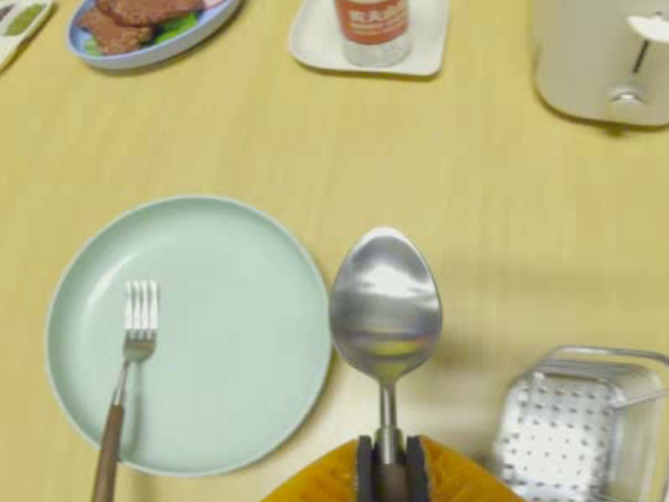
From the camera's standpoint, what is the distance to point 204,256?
0.371 m

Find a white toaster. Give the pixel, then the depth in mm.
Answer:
(631,14), 261 mm

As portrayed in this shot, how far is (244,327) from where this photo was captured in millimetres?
346

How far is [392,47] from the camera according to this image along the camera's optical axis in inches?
16.06

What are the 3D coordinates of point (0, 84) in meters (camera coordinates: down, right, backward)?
(-0.207, -0.399, -0.509)

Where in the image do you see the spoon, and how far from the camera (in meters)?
(386, 311), 0.160 meters

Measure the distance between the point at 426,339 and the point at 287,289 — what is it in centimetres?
19.9

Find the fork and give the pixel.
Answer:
[124, 397]

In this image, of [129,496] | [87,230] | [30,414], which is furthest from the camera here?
[87,230]

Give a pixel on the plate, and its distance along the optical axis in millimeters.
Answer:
(224,262), 367 millimeters

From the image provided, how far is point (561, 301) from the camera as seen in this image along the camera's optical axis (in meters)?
0.327

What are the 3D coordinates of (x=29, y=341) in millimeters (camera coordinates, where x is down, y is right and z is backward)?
(86, -242, -369)

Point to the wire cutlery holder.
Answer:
(591, 432)

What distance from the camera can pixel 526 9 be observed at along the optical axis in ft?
1.459

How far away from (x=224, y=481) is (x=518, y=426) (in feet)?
0.605

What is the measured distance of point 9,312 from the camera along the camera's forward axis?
38.2cm

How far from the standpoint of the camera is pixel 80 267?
1.179 feet

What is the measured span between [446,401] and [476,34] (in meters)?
0.358

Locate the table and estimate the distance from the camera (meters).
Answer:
(491, 179), 0.373 meters

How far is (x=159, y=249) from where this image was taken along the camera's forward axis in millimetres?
377

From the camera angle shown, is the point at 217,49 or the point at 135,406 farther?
the point at 217,49

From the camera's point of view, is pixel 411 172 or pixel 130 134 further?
pixel 130 134

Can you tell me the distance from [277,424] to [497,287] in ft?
0.563
